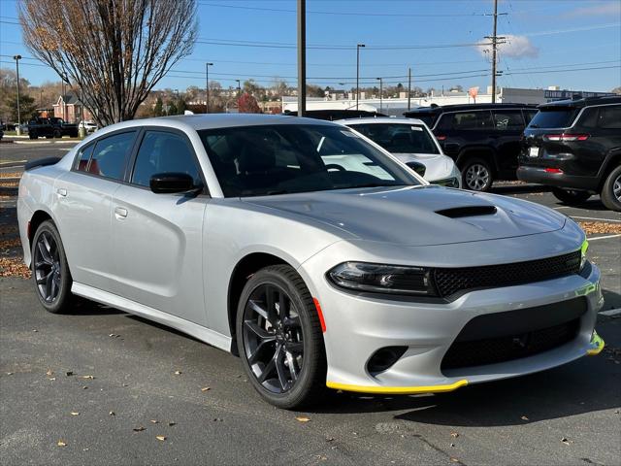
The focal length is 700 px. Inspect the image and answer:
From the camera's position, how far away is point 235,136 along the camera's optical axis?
4629 millimetres

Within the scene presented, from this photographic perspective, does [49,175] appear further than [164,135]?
Yes

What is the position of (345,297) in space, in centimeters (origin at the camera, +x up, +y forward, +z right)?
(-30, 325, 17)

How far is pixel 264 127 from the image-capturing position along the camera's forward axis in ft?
15.8

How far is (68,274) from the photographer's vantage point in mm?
5559

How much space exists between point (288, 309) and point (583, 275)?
160 cm

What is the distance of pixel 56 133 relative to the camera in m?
64.2

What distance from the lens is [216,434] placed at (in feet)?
11.2

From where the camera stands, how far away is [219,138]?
15.0 ft

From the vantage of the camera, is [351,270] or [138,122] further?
[138,122]

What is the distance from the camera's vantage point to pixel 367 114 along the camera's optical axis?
16.5m

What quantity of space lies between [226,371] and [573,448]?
6.84ft

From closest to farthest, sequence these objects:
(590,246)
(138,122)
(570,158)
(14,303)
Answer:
(138,122), (14,303), (590,246), (570,158)

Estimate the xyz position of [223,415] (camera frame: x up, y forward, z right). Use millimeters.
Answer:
(-958, 3668, -457)

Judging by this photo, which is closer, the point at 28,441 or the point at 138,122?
the point at 28,441

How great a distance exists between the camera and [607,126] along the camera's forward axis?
11930 mm

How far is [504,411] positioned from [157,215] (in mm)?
2405

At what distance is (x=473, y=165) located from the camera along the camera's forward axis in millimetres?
14938

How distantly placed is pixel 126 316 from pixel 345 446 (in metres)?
2.97

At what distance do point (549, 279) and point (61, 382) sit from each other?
287cm

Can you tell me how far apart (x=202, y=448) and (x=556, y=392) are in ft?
6.53

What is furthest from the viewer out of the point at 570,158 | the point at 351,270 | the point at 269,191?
the point at 570,158

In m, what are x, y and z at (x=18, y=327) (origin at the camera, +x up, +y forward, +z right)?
(-0.74, 5.43, -2.27)
